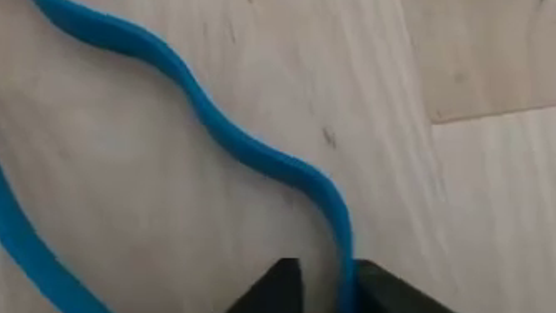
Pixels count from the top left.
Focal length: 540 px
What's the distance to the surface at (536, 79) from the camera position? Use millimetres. 128 millimetres
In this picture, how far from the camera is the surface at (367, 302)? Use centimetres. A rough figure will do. 9 centimetres
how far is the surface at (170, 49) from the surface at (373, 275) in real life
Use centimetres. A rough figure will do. 6 centimetres
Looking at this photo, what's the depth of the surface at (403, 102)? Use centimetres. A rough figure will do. 12 centimetres
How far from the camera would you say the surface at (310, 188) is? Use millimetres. 107 millimetres
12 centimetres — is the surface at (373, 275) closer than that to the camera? yes
